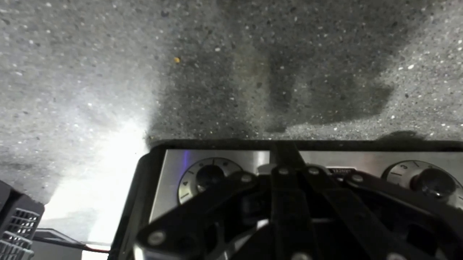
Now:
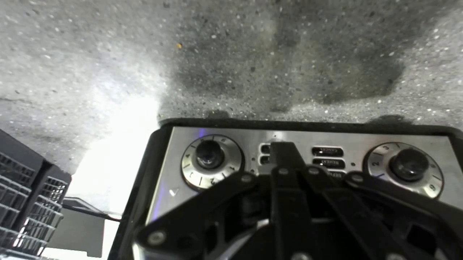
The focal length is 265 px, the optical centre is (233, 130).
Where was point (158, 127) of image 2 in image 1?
[148, 150]
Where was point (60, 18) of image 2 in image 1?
[35, 29]
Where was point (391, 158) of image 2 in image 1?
[411, 179]
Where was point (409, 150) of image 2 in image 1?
[430, 169]
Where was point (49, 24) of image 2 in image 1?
[21, 36]
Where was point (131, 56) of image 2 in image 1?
[120, 72]
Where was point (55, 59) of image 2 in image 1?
[28, 76]
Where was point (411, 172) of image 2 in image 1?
[437, 194]
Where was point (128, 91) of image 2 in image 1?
[114, 112]
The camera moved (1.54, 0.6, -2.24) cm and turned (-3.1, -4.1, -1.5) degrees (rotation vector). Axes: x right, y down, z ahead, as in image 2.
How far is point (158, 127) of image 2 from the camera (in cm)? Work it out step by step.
Same point in image 1: (148, 150)
Lens distortion: small
Corrected for the turn = (148, 150) rotated by (3.1, 4.1, 1.5) degrees = (168, 133)
Disparity in x = 168 - 158 = 10 px
Pixels from centre = 168 - 233 = -65 px
Depth = (focal length × move right - pixels from centre × move ahead) / disparity = (265 × 1.54 - (-65) × (-2.24)) / 10 = (408.1 - 145.6) / 10 = 262.5 / 10 = 26.2 cm
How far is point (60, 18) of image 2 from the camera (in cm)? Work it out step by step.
Same point in image 1: (35, 29)
Lens distortion: small
Corrected for the turn = (35, 29) rotated by (3.1, 4.1, 1.5) degrees = (62, 13)
Disparity in y = 13 - 18 = -5 px, too small to triangulate
Estimated depth ≈ 16.8 cm
